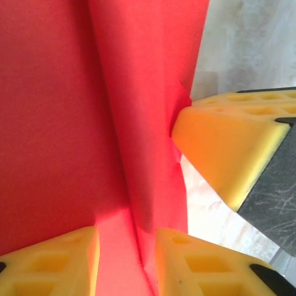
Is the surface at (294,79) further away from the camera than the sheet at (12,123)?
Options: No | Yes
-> Yes
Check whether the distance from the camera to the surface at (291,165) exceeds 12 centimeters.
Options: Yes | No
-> No
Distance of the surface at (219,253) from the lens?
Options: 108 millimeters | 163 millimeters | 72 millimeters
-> 72 millimeters
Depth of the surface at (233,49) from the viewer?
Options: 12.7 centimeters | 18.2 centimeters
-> 12.7 centimeters
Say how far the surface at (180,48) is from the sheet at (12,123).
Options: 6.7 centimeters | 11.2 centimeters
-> 6.7 centimeters
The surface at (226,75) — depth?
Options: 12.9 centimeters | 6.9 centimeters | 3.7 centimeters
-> 12.9 centimeters
